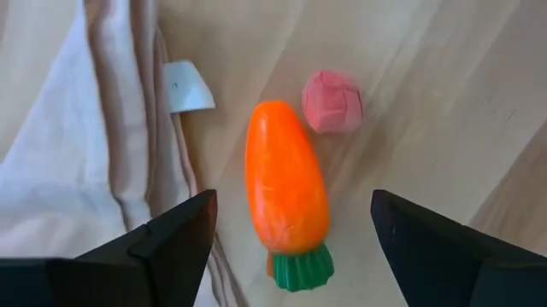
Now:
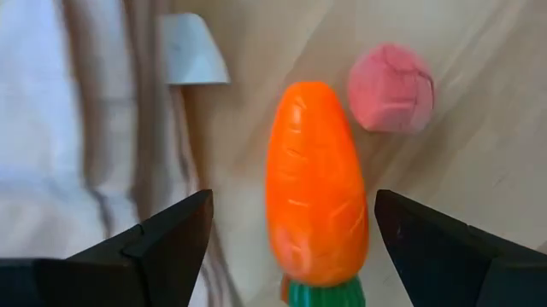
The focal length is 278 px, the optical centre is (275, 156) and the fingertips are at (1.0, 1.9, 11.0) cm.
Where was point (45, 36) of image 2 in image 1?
[81, 86]
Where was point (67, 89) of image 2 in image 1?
[96, 120]
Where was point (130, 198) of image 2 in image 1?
[145, 201]
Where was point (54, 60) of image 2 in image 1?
[87, 102]
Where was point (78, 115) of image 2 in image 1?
[105, 139]
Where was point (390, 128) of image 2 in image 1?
[331, 128]
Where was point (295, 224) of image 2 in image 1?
[270, 209]
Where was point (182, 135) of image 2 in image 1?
[182, 149]
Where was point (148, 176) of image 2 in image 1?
[158, 183]
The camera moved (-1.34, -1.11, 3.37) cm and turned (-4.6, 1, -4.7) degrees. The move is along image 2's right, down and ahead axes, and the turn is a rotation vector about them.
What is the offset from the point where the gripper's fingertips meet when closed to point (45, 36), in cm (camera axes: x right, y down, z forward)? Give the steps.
Match in image 1: (81, 86)
Lens distortion: small
Corrected for the turn = (81, 86) rotated by (4.6, -1, 4.7) degrees = (76, 44)
Shift in x = 76 - 45 = 31 px
Pixels from centre = 76 - 275 = -199 px
Depth = (focal length * move right - pixels from centre * move ahead) / shift = (278 * (-1.34) - (-199) * 3.37) / 31 = (-372.52 - (-670.63)) / 31 = 298.11 / 31 = 9.6 cm
Right of the camera ≈ -8.1 cm
Down from the camera ≈ -4.2 cm
From the fingertips = (right, down, depth) - fingertips = (-8.1, -4.2, 9.6) - (1.0, 1.9, 11.0) = (-9.1, -6.1, -1.4) cm
Between the fingers? no
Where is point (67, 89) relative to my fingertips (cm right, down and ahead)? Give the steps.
Match in image 1: (96, 120)
Lens distortion: small
Corrected for the turn = (96, 120) rotated by (4.6, -1, 4.7) degrees = (91, 81)
Shift in x = 91 - 67 = 24 px
Pixels from centre = 91 - 275 = -184 px
Depth = (focal length * move right - pixels from centre * move ahead) / shift = (278 * (-1.34) - (-184) * 3.37) / 24 = (-372.52 - (-620.08)) / 24 = 247.56 / 24 = 10.3 cm
Right of the camera ≈ -7.9 cm
Down from the camera ≈ -2.5 cm
From the fingertips = (right, down, depth) - fingertips = (-7.9, -2.5, 10.3) - (1.0, 1.9, 11.0) = (-8.9, -4.4, -0.7) cm
Between the fingers? no
